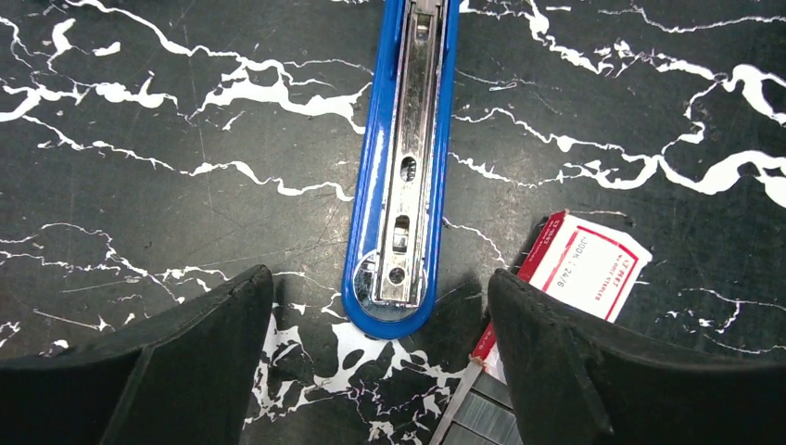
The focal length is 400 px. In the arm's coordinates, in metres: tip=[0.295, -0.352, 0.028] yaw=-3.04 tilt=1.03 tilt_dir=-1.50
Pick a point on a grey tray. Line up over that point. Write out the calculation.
Grey tray: pixel (482, 419)
Spot straight below the gripper: (379, 273)
Gap right in the image: about 0.041 m
Gap up in the image: about -0.055 m
Image right, in the arm's axes = (cos(yaw), sin(yaw)) = (cos(-3.04), sin(-3.04)) = (-0.995, -0.101)
Image up, in the arm's axes = (-sin(yaw), cos(yaw)) = (0.101, -0.995)
Move = gap right * image right + gap up * image up = 0.041 * (-0.995, -0.101) + (-0.055) * (0.101, -0.995) = (-0.046, 0.051) m
Goal = tip + move = (0.295, -0.352) + (-0.046, 0.051) = (0.249, -0.301) m
Distance to move = sqrt((-0.046)^2 + 0.051^2) = 0.069 m
Lined up before moving (within 0.02 m)? 0.069 >= 0.02, so no
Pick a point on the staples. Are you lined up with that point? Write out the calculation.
Staples: pixel (586, 266)
Spot straight below the gripper: (379, 273)
Gap right in the image: about 0.073 m
Gap up in the image: about 0.002 m
Image right, in the arm's axes = (cos(yaw), sin(yaw)) = (cos(-3.04), sin(-3.04)) = (-0.995, -0.101)
Image up, in the arm's axes = (-sin(yaw), cos(yaw)) = (0.101, -0.995)
Move = gap right * image right + gap up * image up = 0.073 * (-0.995, -0.101) + 0.002 * (0.101, -0.995) = (-0.072, -0.009) m
Goal = tip + move = (0.295, -0.352) + (-0.072, -0.009) = (0.223, -0.361) m
Distance to move = sqrt((-0.072)^2 + (-0.009)^2) = 0.073 m
Lined up (within 0.02 m)? 0.073 >= 0.02, so no
